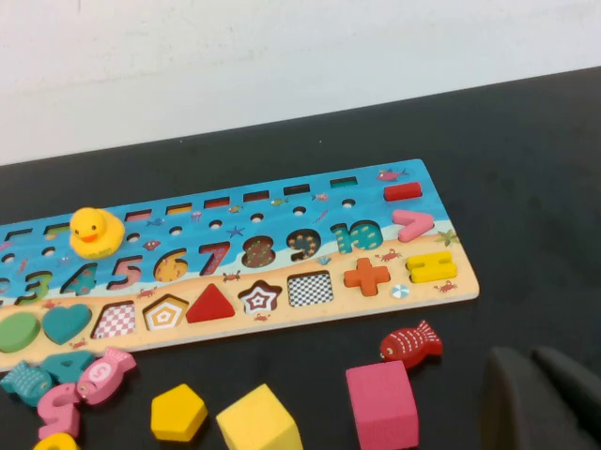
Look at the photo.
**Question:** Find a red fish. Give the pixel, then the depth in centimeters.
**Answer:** (410, 343), 36.9 cm

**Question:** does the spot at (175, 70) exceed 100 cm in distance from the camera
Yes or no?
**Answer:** No

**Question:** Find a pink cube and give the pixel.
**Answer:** (381, 406)

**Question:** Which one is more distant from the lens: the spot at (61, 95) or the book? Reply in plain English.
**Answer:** I can't find the book in this picture.

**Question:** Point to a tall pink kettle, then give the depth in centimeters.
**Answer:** There isn't a tall pink kettle in this view.

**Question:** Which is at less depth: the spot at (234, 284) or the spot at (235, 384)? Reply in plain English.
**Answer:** The spot at (235, 384) is nearer the lens.

